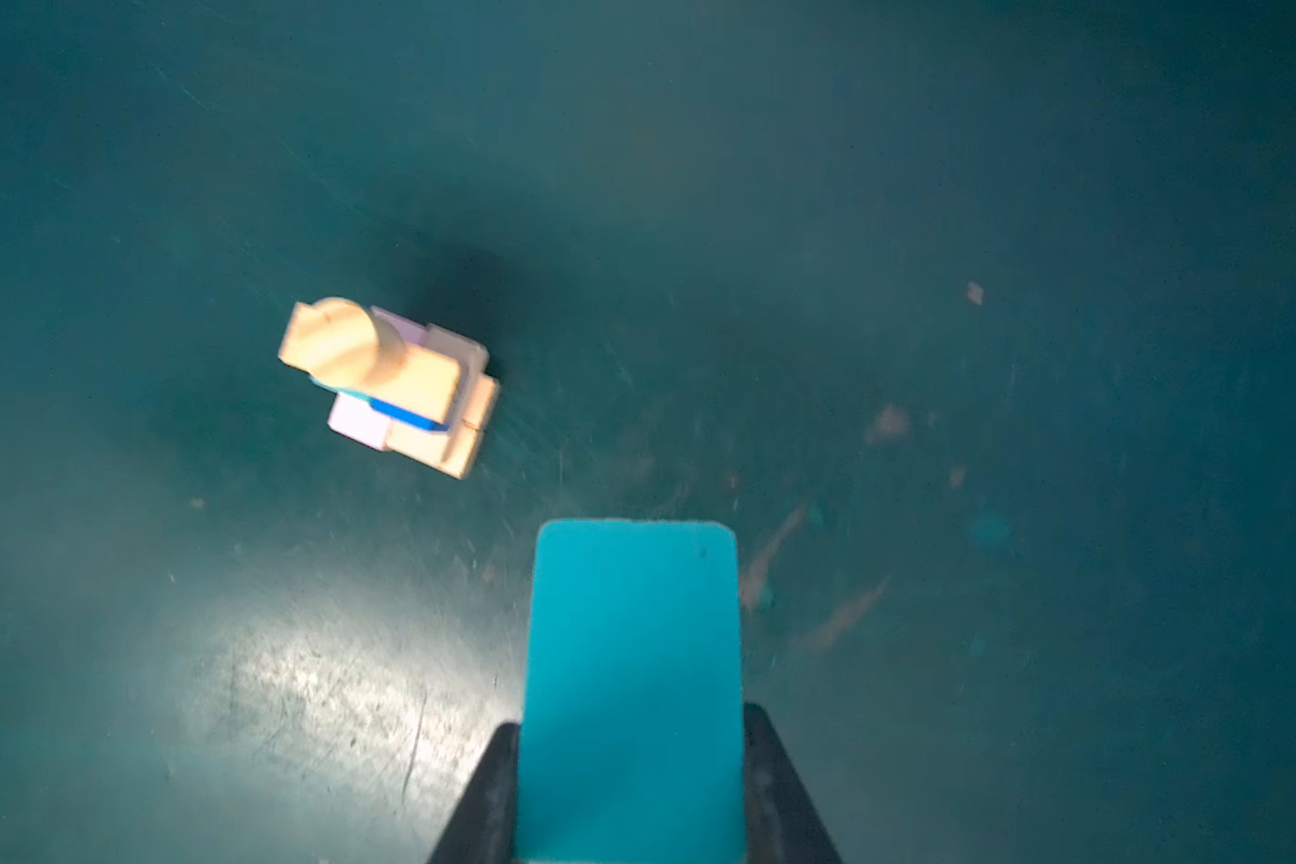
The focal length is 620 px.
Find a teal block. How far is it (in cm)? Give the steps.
Pixel: (632, 726)
Edges: (526, 689), (741, 696)
Span in the image = √((741 - 526)² + (696 - 689)²) = 215 px
Physical span ≈ 2.9 cm
Depth = focal length × physical span / span in the image = 620 × 2.9 / 215 = 8.4 cm
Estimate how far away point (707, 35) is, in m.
0.331
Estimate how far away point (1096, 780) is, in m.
0.294
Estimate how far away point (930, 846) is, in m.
0.298
